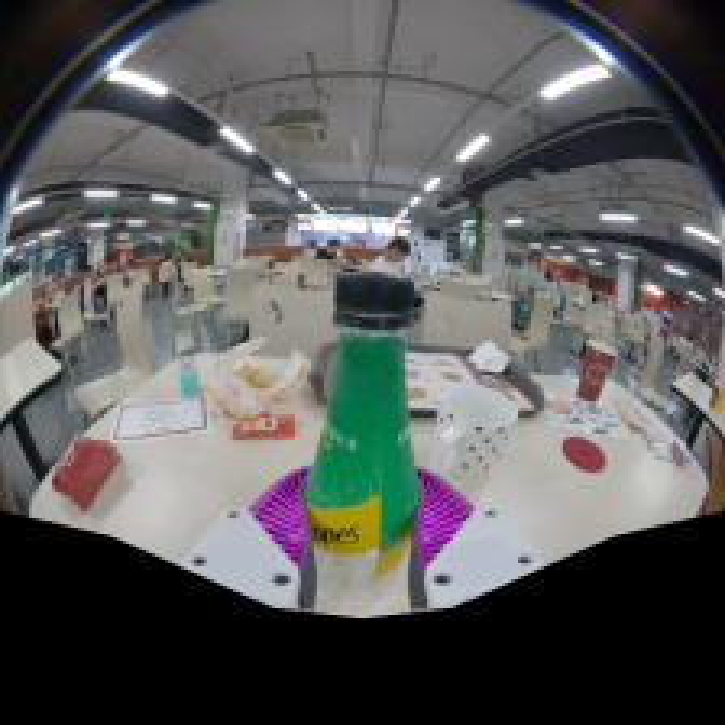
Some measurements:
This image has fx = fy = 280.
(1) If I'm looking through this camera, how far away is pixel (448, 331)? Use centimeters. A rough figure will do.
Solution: 81 cm
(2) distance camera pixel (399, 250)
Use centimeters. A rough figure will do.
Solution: 239 cm
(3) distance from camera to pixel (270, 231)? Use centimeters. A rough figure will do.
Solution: 676 cm
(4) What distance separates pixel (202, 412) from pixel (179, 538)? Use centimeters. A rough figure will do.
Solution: 22 cm
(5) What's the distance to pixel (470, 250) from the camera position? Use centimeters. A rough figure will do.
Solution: 620 cm
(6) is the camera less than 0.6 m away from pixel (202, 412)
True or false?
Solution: true
